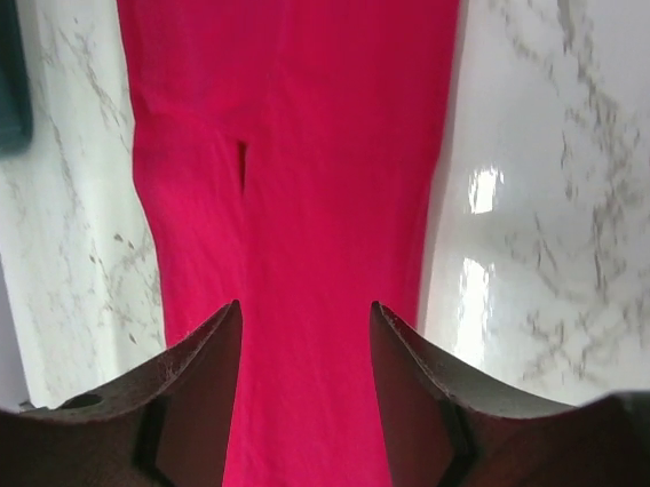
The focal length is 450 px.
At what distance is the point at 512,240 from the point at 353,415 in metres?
0.12

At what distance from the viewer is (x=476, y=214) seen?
177mm

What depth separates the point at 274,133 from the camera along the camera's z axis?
0.723 ft

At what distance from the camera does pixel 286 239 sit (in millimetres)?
231

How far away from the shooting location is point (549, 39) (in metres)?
0.15

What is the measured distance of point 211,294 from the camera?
0.29 metres

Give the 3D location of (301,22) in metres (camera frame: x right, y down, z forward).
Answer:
(-0.010, -0.097, 0.196)

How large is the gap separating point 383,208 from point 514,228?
2.05 inches

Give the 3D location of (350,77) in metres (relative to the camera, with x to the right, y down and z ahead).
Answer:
(0.011, -0.069, 0.188)

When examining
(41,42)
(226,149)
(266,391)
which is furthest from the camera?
(41,42)

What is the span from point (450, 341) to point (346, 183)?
83mm

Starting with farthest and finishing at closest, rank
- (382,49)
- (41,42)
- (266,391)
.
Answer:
1. (41,42)
2. (266,391)
3. (382,49)

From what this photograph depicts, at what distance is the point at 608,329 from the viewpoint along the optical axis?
15.6 centimetres

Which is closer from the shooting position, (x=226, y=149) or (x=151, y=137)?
(x=226, y=149)

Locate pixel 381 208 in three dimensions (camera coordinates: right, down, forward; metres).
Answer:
(0.024, -0.015, 0.193)

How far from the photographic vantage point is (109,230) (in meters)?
0.37

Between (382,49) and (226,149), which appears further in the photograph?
(226,149)

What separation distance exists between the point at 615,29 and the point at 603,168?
4.2 centimetres

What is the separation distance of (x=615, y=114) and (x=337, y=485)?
8.88 inches

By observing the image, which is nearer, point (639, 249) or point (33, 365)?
point (639, 249)

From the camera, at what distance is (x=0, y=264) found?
2.077 ft

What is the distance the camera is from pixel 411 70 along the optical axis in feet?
0.56

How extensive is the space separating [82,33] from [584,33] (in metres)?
0.34
